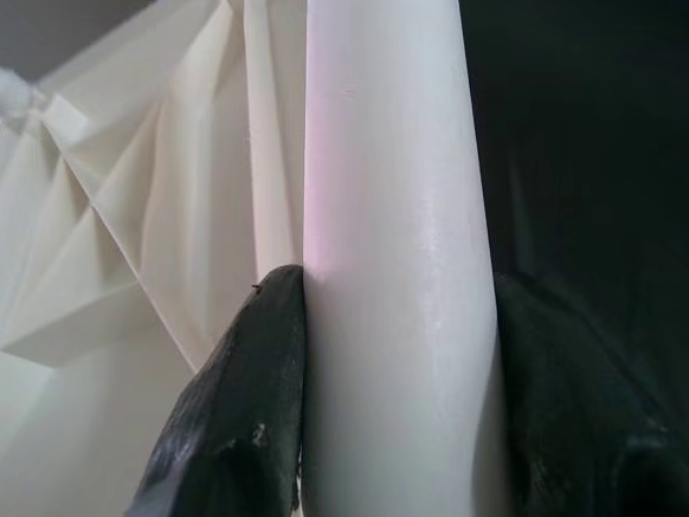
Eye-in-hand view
- distance between point 517,325 and point 445,40 (centimeters): 5.9
- distance between point 381,337 and point 487,250 (centimeters): 2.7
- camera-to-point 282,451 distance (centimeters): 6.4
- point 324,81 camera range (centimeters): 9.6
- camera depth of point 445,40 (centimeters): 9.5
- point 430,175 camera distance (centimeters): 8.2
- point 517,325 camera depth (centimeters): 7.3
